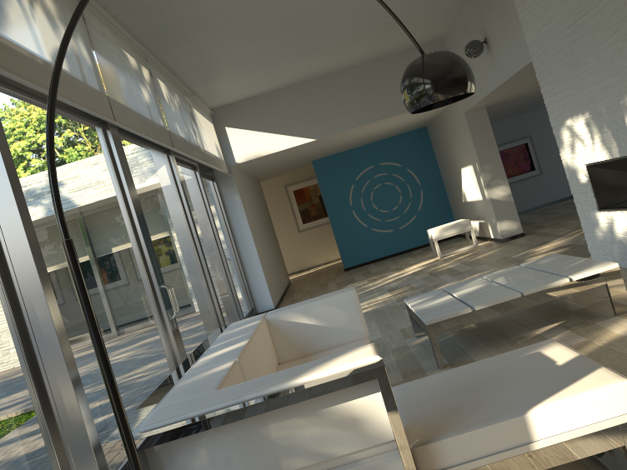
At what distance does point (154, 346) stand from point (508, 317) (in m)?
2.55

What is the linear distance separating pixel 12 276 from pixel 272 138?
7.81m

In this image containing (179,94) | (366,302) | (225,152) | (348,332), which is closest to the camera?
(348,332)

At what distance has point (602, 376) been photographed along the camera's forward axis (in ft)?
7.41

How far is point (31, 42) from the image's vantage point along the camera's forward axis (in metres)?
3.67

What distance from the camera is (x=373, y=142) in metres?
14.0

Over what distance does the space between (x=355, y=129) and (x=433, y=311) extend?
6.40m

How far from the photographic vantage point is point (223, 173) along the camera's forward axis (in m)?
10.6

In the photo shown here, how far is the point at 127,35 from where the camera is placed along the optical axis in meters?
6.09

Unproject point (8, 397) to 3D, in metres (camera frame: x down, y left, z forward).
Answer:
(0.59, 1.11, 2.73)

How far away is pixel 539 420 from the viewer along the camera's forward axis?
216 cm

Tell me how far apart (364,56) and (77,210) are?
696cm

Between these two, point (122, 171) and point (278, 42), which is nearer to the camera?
point (122, 171)

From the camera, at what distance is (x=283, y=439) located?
216cm

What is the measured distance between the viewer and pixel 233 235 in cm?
1066

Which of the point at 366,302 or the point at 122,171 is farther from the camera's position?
the point at 366,302

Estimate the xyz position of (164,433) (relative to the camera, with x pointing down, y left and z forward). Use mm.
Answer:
(556, 416, 2082)

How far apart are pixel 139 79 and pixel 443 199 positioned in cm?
882

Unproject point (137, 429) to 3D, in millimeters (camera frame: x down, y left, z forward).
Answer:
(580, 523, 2219)

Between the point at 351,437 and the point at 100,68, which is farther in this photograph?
the point at 100,68

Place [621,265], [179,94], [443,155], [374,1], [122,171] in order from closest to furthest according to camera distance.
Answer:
1. [122,171]
2. [621,265]
3. [374,1]
4. [179,94]
5. [443,155]

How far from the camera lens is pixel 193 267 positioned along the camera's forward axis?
6.38 meters

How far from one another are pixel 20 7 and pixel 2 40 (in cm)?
46
